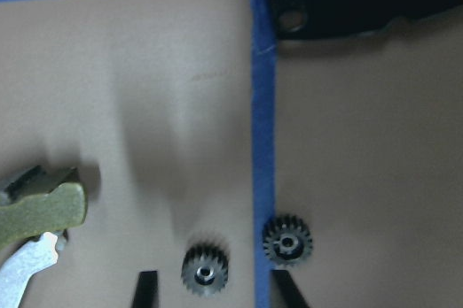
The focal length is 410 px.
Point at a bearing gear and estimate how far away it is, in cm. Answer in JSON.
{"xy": [286, 235], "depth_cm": 18.1}
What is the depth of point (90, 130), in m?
0.185
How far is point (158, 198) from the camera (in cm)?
19.1
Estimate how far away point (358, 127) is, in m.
0.173
